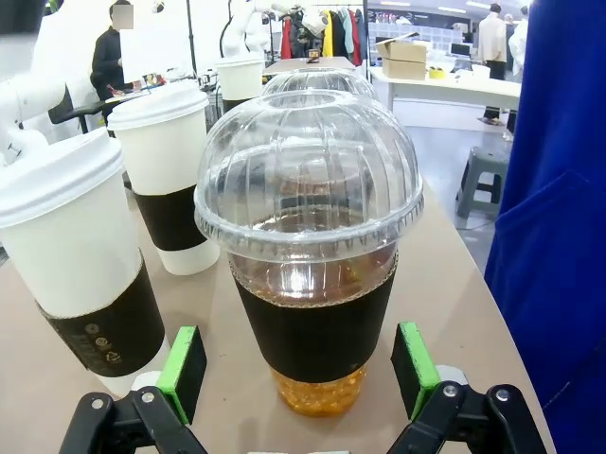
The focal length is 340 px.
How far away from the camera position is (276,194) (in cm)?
10.2

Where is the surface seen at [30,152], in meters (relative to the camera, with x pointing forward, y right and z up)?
(0.565, -0.594, 0.181)

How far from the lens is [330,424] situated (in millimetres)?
189

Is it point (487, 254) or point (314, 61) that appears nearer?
point (487, 254)

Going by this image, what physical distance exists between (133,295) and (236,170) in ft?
0.377

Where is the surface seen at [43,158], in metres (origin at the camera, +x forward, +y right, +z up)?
(0.126, -0.122, 0.036)

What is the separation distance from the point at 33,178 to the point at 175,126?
0.143 metres

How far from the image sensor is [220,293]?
11.73 inches

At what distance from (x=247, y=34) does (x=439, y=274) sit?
2.621 metres

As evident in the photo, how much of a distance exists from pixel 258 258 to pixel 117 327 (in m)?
0.115

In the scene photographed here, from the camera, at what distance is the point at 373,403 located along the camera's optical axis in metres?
0.200

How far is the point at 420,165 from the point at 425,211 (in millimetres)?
2599

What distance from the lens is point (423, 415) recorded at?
0.260 ft

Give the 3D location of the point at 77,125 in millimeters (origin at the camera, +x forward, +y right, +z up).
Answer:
(2795, -2265, 1105)

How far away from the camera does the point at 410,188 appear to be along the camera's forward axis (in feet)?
0.352

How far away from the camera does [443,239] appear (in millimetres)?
352

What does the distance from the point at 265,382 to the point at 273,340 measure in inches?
3.58

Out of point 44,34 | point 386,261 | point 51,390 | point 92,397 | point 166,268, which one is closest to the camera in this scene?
point 92,397

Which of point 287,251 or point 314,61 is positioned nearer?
point 287,251

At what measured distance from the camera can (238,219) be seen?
0.108 metres

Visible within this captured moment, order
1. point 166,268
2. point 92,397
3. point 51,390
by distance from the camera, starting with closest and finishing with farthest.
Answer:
1. point 92,397
2. point 51,390
3. point 166,268

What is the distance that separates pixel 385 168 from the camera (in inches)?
4.04

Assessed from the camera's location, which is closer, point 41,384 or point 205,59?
point 41,384
